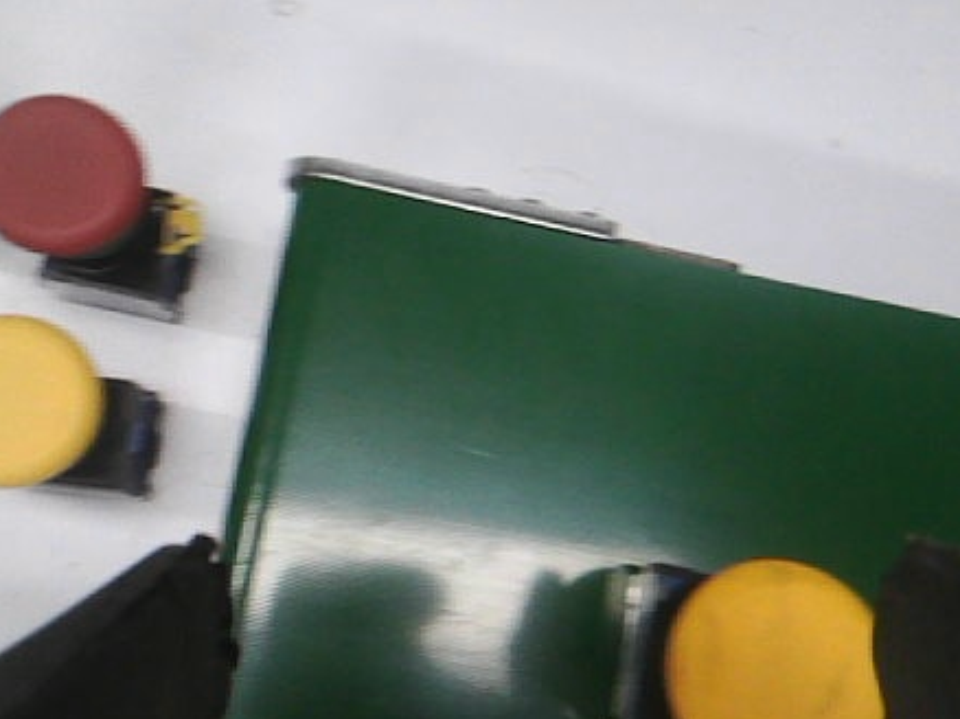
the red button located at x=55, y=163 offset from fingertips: 11.1 centimetres to the left, 3.0 centimetres up and 15.1 centimetres forward
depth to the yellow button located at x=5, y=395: 23.4 centimetres
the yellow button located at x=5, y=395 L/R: Left
